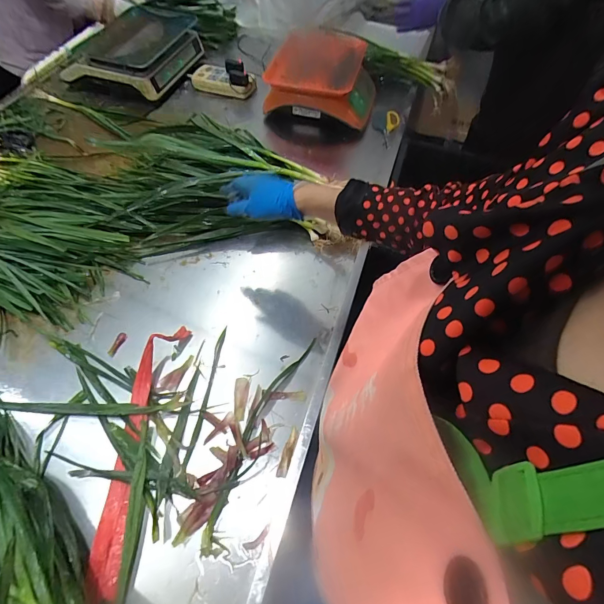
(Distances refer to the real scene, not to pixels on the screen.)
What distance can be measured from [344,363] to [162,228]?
56.2 centimetres

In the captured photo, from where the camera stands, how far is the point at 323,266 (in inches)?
29.96

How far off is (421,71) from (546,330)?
1.279m

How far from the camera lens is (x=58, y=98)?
3.345 feet

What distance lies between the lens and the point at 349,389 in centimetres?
35.7

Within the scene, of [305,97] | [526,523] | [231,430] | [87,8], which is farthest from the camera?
[87,8]

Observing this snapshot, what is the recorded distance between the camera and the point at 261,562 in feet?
1.542

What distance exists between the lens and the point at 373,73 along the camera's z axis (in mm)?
1160

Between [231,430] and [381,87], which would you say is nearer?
[231,430]

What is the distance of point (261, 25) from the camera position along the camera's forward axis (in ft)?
4.435

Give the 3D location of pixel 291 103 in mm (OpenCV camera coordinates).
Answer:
(-29, -541, 966)

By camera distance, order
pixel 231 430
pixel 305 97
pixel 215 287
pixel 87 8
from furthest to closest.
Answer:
pixel 87 8, pixel 305 97, pixel 215 287, pixel 231 430

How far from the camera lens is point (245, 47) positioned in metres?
1.238

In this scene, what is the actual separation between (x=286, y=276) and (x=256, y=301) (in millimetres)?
88

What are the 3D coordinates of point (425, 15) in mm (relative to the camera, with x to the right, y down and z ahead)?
(360, -836, 1033)

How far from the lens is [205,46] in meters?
1.150

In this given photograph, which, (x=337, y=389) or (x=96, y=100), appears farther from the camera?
(x=96, y=100)

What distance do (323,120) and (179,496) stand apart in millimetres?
968

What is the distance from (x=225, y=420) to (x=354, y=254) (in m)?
0.423

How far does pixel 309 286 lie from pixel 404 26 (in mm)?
892

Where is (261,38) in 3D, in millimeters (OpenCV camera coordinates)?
(-148, -957, 1289)

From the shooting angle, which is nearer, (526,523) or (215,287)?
(526,523)

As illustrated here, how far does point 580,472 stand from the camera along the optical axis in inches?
5.12
